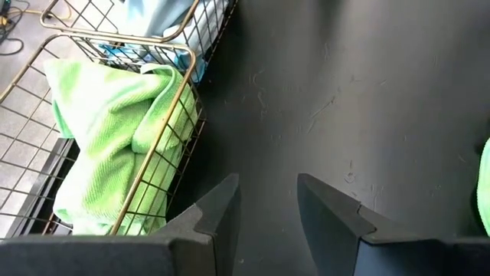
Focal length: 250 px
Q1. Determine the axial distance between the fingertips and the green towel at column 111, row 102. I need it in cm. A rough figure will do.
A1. 16 centimeters

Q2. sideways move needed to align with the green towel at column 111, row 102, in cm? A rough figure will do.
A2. Left 15 centimeters

